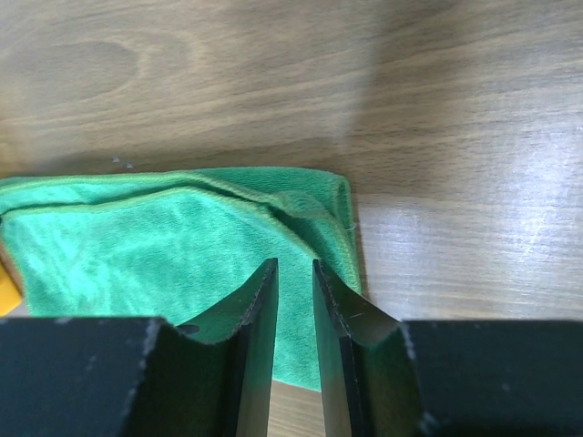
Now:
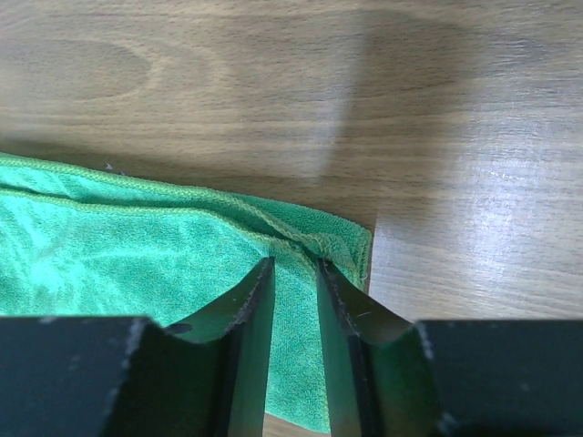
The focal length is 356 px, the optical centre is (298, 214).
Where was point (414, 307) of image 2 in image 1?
[412, 263]
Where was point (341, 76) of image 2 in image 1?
[307, 36]
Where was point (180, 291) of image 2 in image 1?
[189, 273]
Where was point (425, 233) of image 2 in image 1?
[411, 184]
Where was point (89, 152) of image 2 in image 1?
[98, 148]
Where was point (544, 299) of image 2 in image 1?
[541, 239]
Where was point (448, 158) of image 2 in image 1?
[421, 103]
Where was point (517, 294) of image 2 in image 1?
[513, 237]
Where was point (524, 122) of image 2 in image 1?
[490, 53]
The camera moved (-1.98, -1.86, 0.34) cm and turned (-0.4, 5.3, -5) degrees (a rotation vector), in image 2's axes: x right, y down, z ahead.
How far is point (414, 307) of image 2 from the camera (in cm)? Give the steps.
Match in image 1: (412, 263)
Lens distortion: small
Corrected for the turn = (412, 263) rotated by (0.4, -5.3, 5) degrees = (372, 267)
Disparity in x = 372 - 414 = -42 px
Pixels from centre = 372 - 298 = 74 px
Depth = (focal length · move right - pixels from centre · move ahead) / disparity = (356 · (-1.98) - 74 · 0.34) / (-42) = (-704.88 - 25.16) / (-42) = -730.04 / (-42) = 17.4 cm
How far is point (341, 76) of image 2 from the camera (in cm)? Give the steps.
Match in image 1: (307, 36)
Lens distortion: small
Corrected for the turn = (307, 36) rotated by (0.4, -5.3, 5) degrees = (290, 33)
Disparity in x = 290 - 341 = -51 px
Pixels from centre = 290 - 298 = -8 px
Depth = (focal length · move right - pixels from centre · move ahead) / disparity = (356 · (-1.98) - (-8) · 0.34) / (-51) = (-704.88 - (-2.72)) / (-51) = -702.16 / (-51) = 13.8 cm
